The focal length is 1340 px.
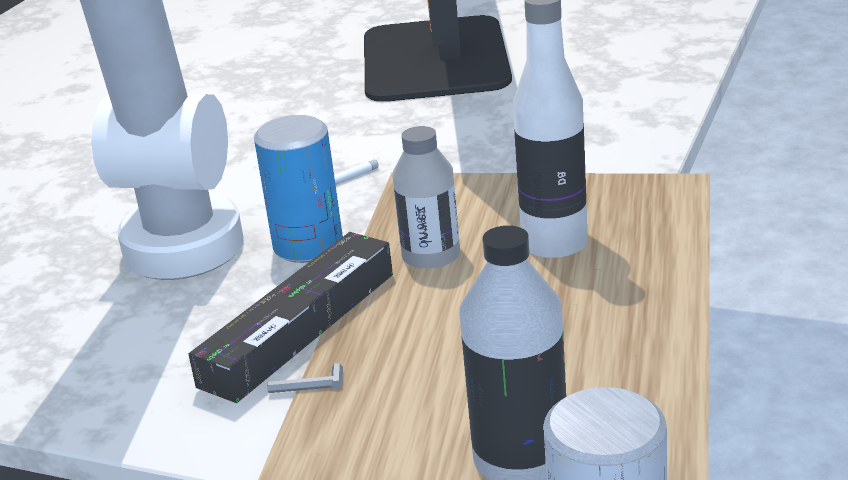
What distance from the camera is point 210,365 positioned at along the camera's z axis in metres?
1.04

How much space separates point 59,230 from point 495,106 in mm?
487

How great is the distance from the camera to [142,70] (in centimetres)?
113.4

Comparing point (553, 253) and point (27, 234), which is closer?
point (553, 253)

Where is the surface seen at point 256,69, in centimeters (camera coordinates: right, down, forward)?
(-20.5, -20.9, 164.5)

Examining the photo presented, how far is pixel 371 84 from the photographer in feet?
5.08

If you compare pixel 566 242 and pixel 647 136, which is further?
pixel 647 136

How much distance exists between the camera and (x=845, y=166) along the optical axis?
299.8 centimetres

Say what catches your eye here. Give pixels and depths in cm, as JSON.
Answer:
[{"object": "hex key", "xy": [309, 382], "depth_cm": 105.2}, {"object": "monitor", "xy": [435, 69], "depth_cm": 156.8}]

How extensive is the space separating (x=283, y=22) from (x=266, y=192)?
2.043 ft

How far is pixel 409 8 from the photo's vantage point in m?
1.78

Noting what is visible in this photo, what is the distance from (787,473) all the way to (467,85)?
0.98 metres

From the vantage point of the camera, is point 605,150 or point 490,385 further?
point 605,150

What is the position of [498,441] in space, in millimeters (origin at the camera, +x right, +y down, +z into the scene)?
(51, 138, 919)

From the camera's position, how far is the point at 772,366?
238.7cm

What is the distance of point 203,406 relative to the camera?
1.05 metres

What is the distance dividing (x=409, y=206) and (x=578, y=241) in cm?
15.5

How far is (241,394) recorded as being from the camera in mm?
1050
